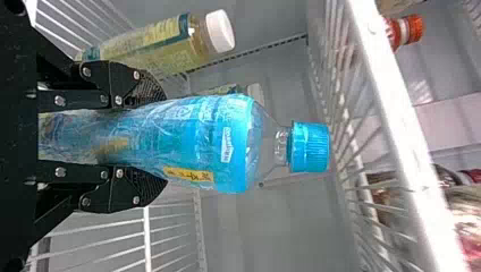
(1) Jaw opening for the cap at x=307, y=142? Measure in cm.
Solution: 2.4
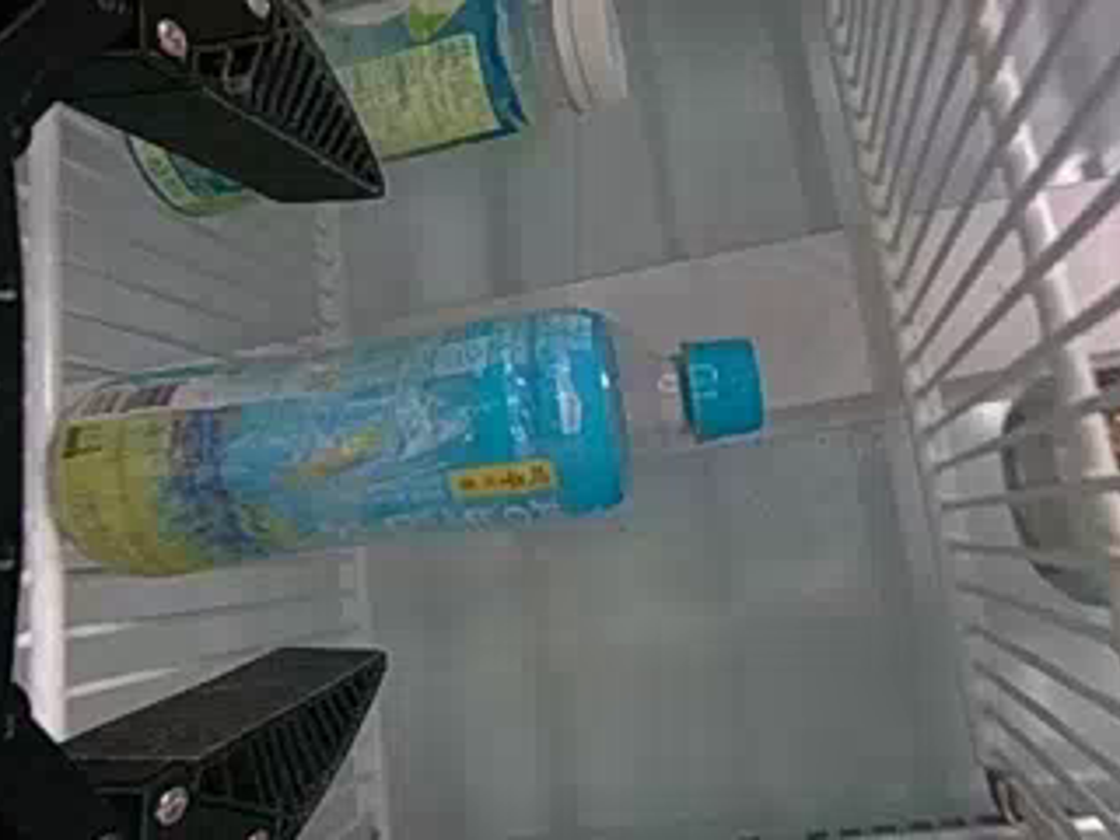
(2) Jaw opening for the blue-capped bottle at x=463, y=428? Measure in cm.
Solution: 5.5
